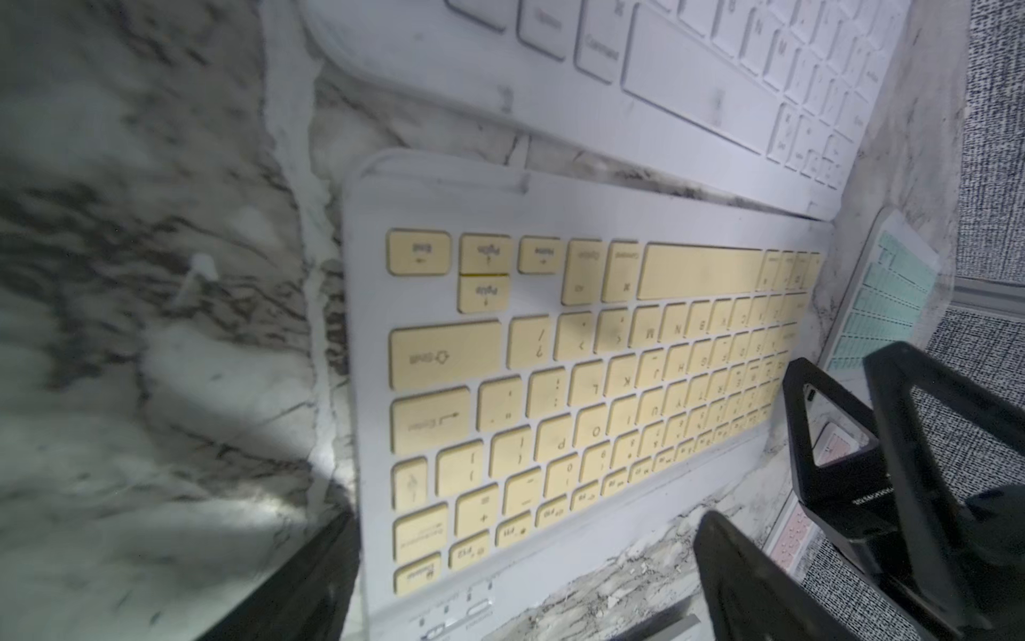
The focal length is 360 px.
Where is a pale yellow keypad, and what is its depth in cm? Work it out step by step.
Location: (418, 250)
Edge pixels: (386, 252), (450, 252)
Size in the image = 450 - 386 = 64 px
True size ≈ 1.4 cm
Distance = focal length * true size / size in the image = 360 * 1.4 / 64 = 7.9 cm
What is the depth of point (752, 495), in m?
0.270
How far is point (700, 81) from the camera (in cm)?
11.0
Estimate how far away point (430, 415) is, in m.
0.094
